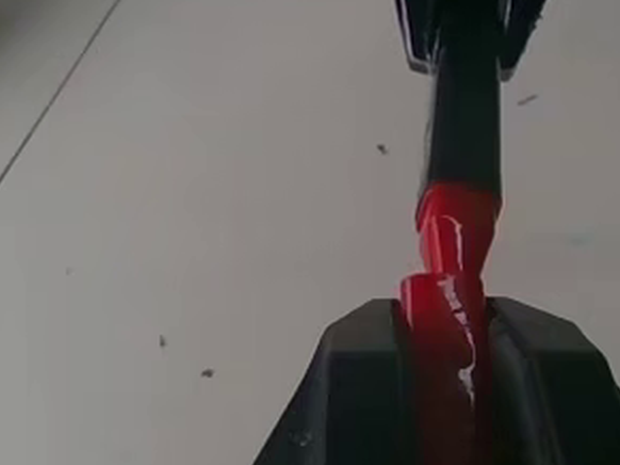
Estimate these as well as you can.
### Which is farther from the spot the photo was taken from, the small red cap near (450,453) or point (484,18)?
Point (484,18)

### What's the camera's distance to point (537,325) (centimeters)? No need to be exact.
8cm

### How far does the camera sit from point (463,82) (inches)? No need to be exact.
5in

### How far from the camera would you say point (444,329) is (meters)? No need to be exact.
0.09m

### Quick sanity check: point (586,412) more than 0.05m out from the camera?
Yes

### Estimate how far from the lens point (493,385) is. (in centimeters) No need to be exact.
8cm

